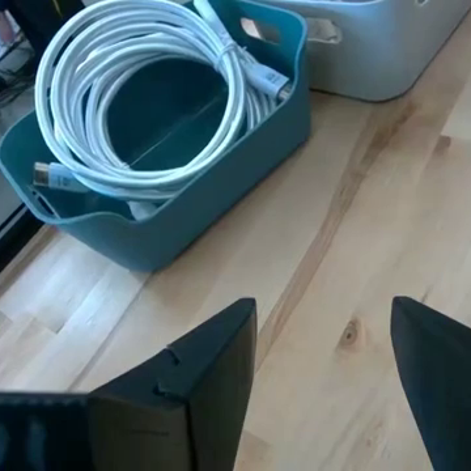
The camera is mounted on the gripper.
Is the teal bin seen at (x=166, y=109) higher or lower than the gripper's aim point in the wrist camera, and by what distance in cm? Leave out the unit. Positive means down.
-3.7
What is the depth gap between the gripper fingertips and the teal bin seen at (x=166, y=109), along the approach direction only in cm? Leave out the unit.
27.5
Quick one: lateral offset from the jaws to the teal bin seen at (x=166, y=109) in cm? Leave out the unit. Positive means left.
10.6
